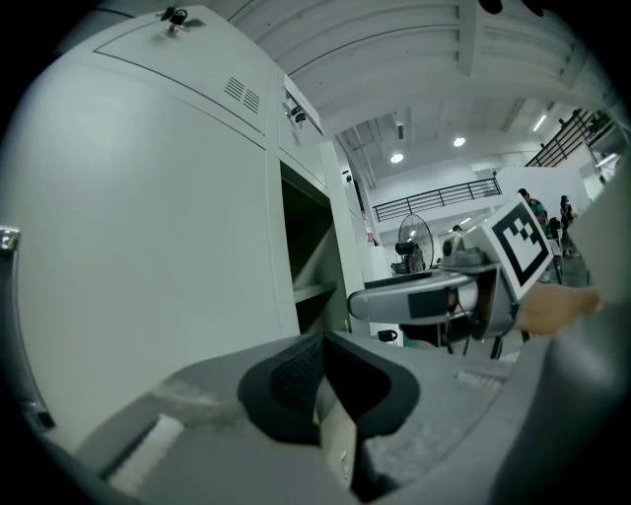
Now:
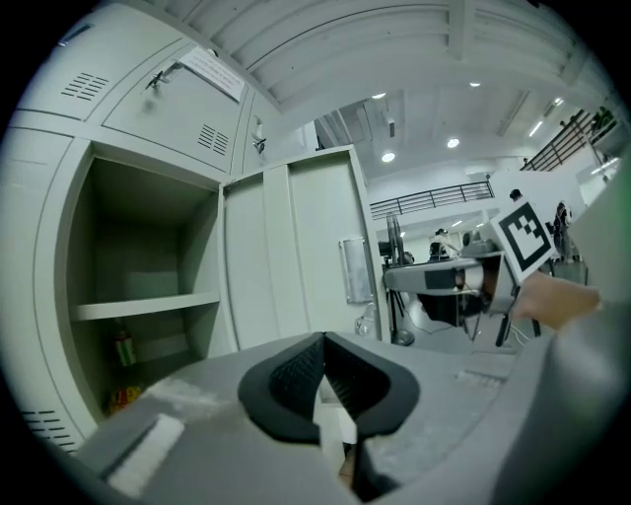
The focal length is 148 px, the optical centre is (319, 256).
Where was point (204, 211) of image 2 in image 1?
[308, 223]
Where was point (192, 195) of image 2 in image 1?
[301, 210]
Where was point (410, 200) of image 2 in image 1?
[419, 199]
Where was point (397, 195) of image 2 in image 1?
[407, 195]
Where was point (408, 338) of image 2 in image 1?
hidden
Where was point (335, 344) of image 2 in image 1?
on the gripper
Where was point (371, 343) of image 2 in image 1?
on the gripper
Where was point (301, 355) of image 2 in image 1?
on the gripper
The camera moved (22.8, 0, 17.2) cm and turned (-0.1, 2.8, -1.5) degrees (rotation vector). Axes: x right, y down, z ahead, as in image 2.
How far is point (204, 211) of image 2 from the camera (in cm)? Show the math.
In image 1: (308, 223)
Lens distortion: too large to triangulate
Estimated depth ≈ 30.9 cm
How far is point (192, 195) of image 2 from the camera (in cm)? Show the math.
In image 1: (301, 210)
Lens distortion: too large to triangulate
Estimated depth ≈ 27.7 cm
